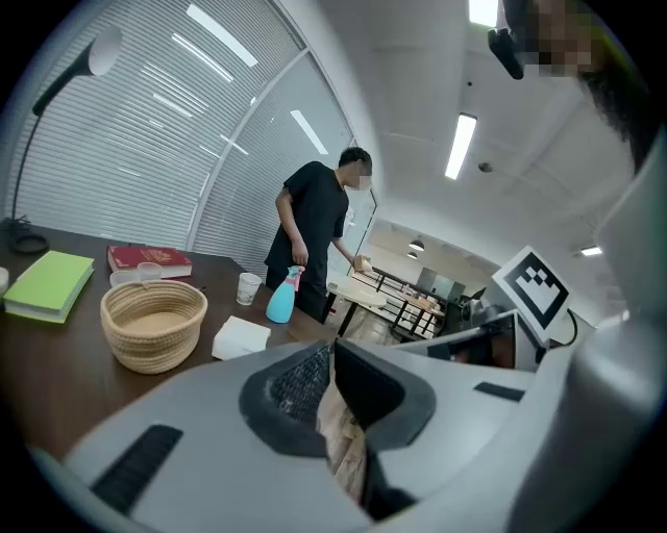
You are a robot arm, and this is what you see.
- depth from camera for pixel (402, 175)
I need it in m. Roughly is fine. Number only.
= 3.0
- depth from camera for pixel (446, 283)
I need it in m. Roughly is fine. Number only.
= 3.9
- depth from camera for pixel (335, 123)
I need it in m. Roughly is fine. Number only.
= 1.2
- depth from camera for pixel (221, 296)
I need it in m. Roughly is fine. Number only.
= 0.4
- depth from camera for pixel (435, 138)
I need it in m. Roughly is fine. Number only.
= 1.7
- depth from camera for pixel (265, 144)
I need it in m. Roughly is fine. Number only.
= 0.8
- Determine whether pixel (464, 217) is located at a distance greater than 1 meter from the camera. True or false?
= True.
